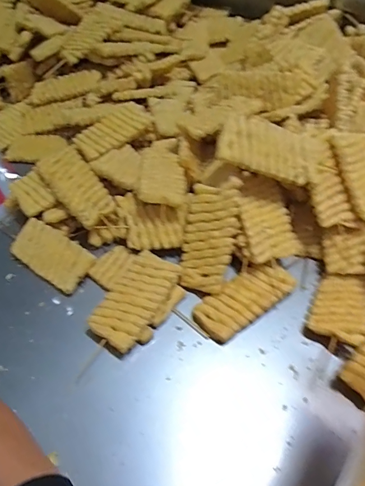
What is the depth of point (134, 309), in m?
0.551
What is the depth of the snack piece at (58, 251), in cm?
62.2
